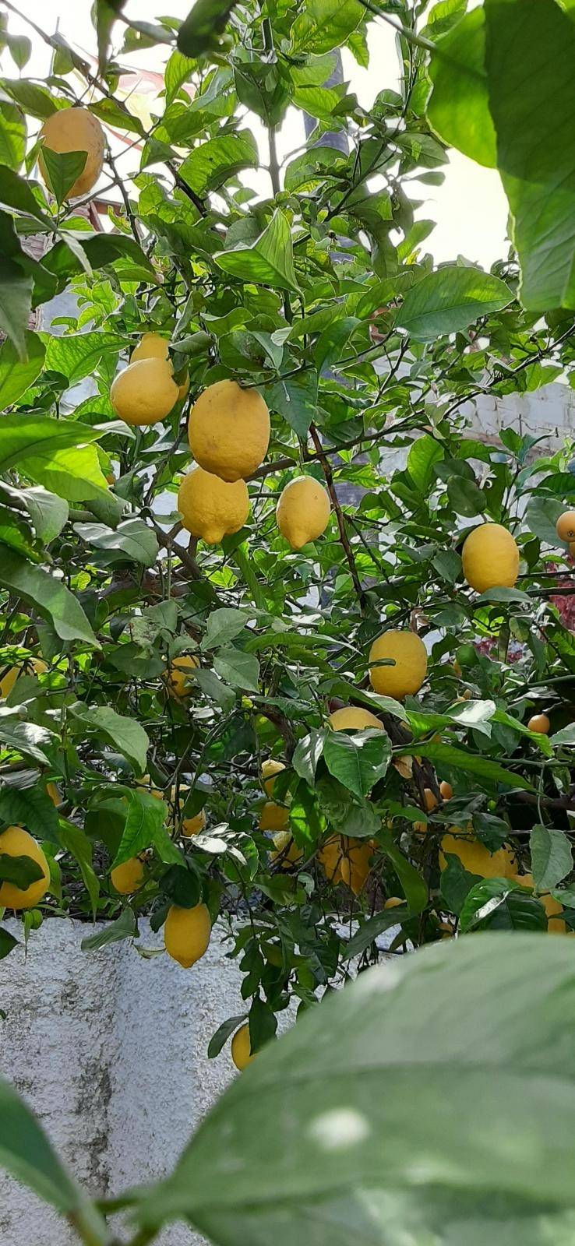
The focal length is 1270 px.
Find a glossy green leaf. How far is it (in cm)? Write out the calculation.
Pixel: (450, 302)
Edges: (396, 321), (504, 283)
Size in the image = sqrt((504 - 396)^2 + (321 - 283)^2) = 114 px
True size ≈ 8.9 cm
Depth = focal length * true size / size in the image = 1270 * 8.9 / 114 = 99.1 cm
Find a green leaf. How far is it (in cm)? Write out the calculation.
Pixel: (463, 90)
Edges: (458, 22), (470, 159)
Size in the image = sqrt((470 - 458)^2 + (159 - 22)^2) = 138 px
True size ≈ 6.0 cm
Depth = focal length * true size / size in the image = 1270 * 6.0 / 138 = 55.2 cm
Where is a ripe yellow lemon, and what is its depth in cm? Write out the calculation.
Pixel: (228, 430)
Edges: (227, 381), (231, 480)
Size in the image = sqrt((231 - 227)^2 + (480 - 381)^2) = 99 px
True size ≈ 8.1 cm
Depth = focal length * true size / size in the image = 1270 * 8.1 / 99 = 103.9 cm
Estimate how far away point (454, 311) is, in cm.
99.9
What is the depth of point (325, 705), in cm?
122.0
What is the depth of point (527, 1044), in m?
0.418
